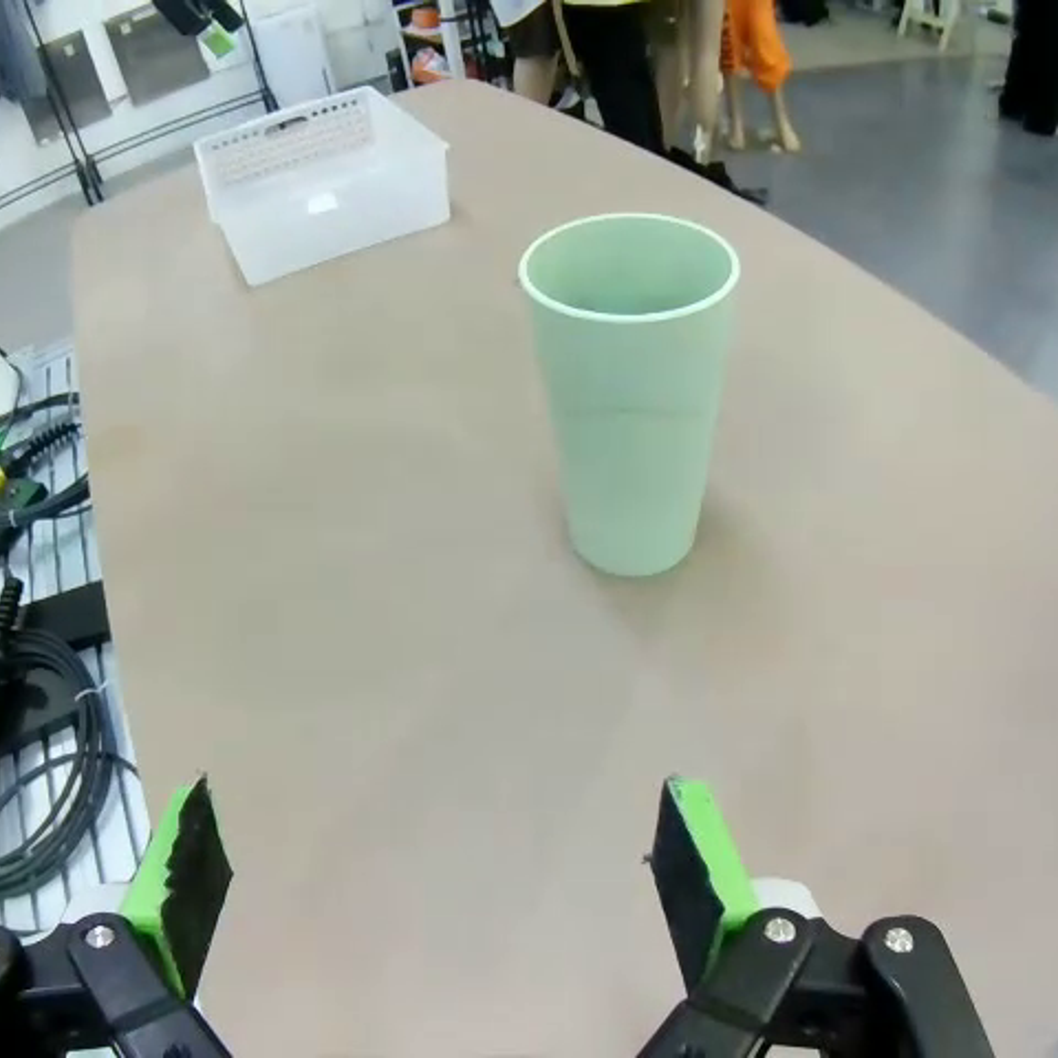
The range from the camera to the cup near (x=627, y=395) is 29.5 centimetres.
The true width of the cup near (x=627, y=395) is 7.4 centimetres.
